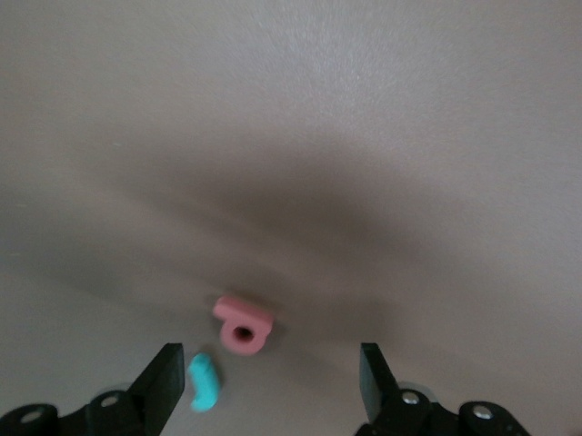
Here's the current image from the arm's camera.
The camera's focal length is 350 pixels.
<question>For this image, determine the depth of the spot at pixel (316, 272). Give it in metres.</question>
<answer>Around 0.190 m</answer>
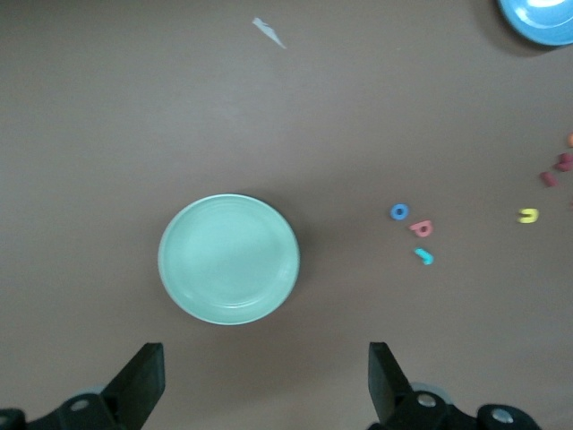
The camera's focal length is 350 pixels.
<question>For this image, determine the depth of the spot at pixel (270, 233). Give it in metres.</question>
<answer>Around 0.515 m</answer>
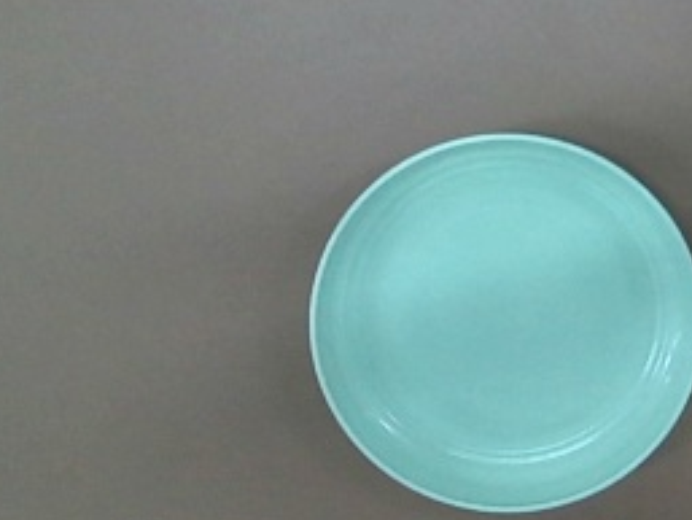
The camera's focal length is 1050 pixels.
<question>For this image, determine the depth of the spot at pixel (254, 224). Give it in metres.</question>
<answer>Around 0.560 m</answer>
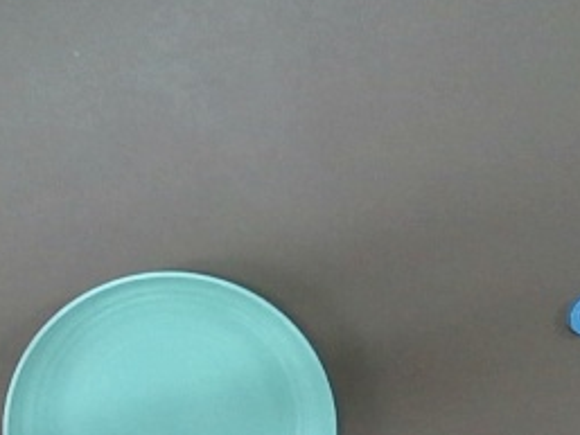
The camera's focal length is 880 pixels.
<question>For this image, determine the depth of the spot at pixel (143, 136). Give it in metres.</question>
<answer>Around 0.516 m</answer>
